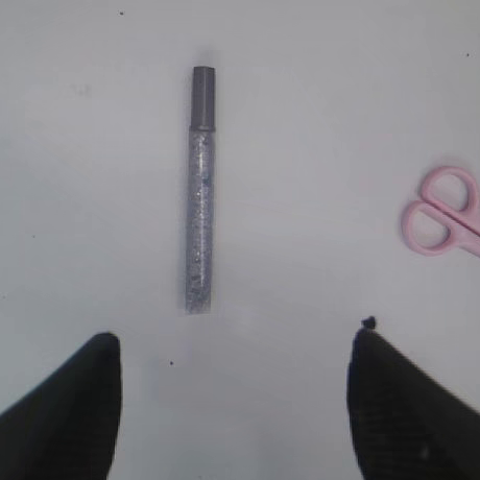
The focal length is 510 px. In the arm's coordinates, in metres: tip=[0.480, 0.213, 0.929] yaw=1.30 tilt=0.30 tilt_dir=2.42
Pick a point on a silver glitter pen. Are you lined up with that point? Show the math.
Silver glitter pen: at (200, 135)
Where the gripper would land: (194, 272)
Gap right in the image ≈ 0.003 m
Gap up in the image ≈ 0.071 m
Image right, in the arm's axes = (cos(yaw), sin(yaw)) = (cos(1.30), sin(1.30)) = (0.267, 0.964)
Image up, in the arm's axes = (-sin(yaw), cos(yaw)) = (-0.964, 0.267)
Move = gap right × image right + gap up × image up = 0.003 × (0.267, 0.964) + 0.071 × (-0.964, 0.267) = (-0.068, 0.022) m
Target = tip + move = (0.480, 0.213) + (-0.068, 0.022) = (0.412, 0.235) m
Length of the move = √((-0.068)² + 0.022²) = 0.071 m
Lined up (within 0.02 m)? 0.071 ≥ 0.02, so no
